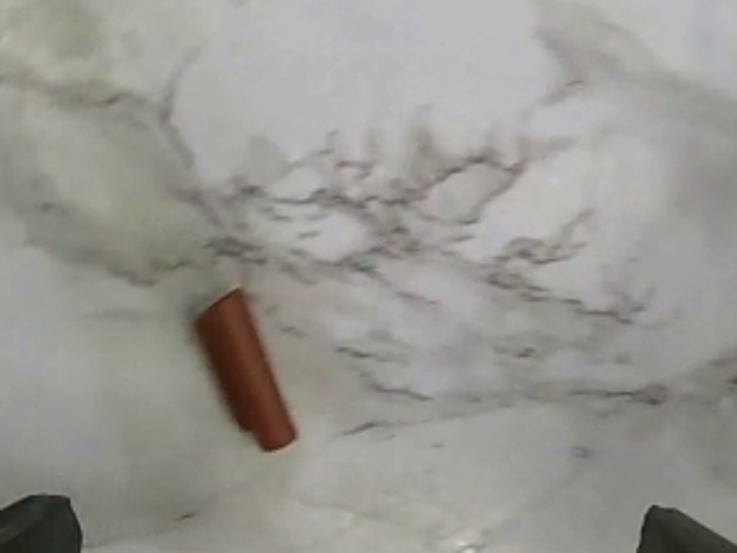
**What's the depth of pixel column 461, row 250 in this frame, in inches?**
Estimated at 10.6 in.

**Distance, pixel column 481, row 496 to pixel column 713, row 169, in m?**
Somewhere around 0.116 m.

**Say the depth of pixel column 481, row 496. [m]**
I'd say 0.277 m.

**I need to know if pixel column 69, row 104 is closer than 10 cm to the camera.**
No.

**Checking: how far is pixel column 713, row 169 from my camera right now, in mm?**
Depth: 289 mm.

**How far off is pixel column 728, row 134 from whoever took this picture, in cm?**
Looks like 29.0 cm.

